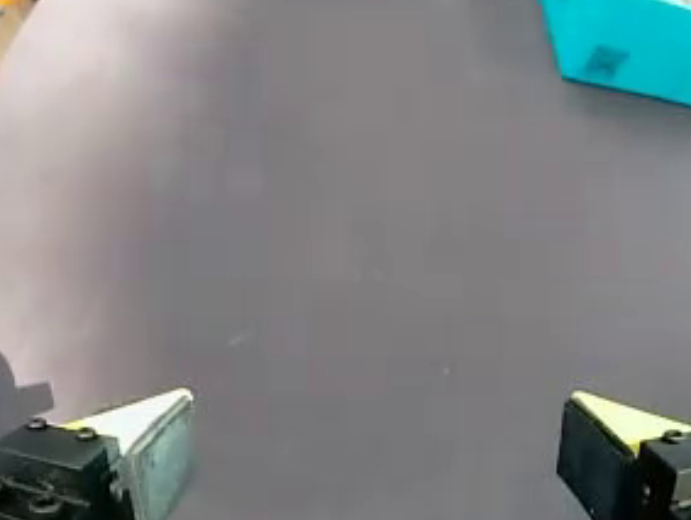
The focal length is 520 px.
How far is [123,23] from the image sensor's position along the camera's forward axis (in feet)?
1.635

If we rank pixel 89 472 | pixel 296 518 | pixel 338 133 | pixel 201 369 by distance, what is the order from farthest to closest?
pixel 338 133
pixel 201 369
pixel 296 518
pixel 89 472

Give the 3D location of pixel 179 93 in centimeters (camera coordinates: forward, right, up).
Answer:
(46.1, -16.3, 15.7)

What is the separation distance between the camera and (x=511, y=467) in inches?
13.71

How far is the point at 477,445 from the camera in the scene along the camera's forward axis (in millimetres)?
355

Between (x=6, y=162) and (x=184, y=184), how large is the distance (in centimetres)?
19.8

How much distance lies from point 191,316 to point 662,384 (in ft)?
1.298

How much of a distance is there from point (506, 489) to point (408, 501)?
7.4cm

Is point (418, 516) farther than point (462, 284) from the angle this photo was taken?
No

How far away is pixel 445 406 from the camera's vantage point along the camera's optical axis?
0.366m

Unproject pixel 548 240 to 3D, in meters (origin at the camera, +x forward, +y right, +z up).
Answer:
(0.425, 0.177, 0.015)

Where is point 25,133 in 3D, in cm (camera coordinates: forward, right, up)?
(43.3, -32.4, 11.9)

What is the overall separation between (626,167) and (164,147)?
0.452m

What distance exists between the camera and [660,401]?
371mm

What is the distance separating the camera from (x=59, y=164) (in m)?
0.422

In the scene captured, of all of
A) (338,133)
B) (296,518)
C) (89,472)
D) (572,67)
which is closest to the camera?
(89,472)

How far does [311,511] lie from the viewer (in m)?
0.331

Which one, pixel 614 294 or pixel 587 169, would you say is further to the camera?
pixel 587 169

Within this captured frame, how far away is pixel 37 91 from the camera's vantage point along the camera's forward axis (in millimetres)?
454

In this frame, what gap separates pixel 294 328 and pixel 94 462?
31.2cm

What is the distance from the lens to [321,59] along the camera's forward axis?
1.606 feet

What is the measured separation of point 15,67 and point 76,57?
8.2 cm

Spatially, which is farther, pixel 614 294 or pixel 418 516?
pixel 614 294
